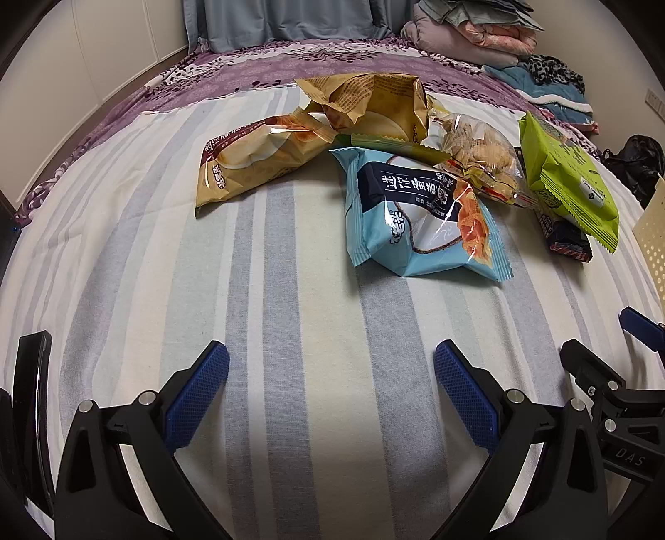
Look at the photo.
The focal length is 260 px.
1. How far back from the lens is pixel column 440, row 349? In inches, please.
About 4.0 inches from the camera.
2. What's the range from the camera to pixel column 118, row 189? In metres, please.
Looks like 0.185 metres.
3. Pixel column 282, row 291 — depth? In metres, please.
0.128 metres from the camera.
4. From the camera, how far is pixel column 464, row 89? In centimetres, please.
Looks like 55.7 centimetres.
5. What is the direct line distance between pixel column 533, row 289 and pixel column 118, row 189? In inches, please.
I'd say 14.2 inches.
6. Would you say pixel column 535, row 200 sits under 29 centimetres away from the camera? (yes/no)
Yes
